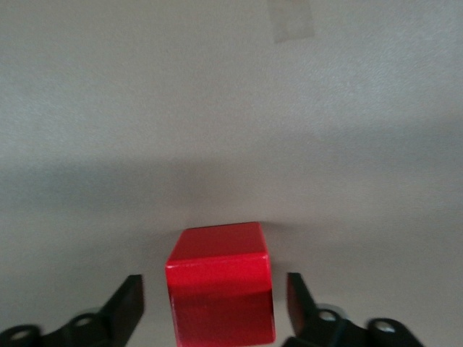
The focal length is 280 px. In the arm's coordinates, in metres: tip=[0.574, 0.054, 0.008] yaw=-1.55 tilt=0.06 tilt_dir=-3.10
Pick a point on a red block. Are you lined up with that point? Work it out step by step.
Red block: at (221, 285)
Going straight down, the gripper lands at: (216, 282)
Error right in the image: about 0.004 m
Error up in the image: about 0.016 m
Image right, in the arm's axes = (cos(yaw), sin(yaw)) = (cos(-1.55), sin(-1.55)) = (0.021, -1.000)
Image up, in the arm's axes = (-sin(yaw), cos(yaw)) = (1.000, 0.021)
Move = error right * image right + error up * image up = 0.004 * (0.021, -1.000) + 0.016 * (1.000, 0.021) = (0.016, -0.004) m
New position = tip + move = (0.574, 0.054) + (0.016, -0.004) = (0.590, 0.050) m
Distance to move = sqrt(0.016^2 + (-0.004)^2) = 0.016 m
Lined up (within 0.02 m)? 0.016 < 0.02, so yes
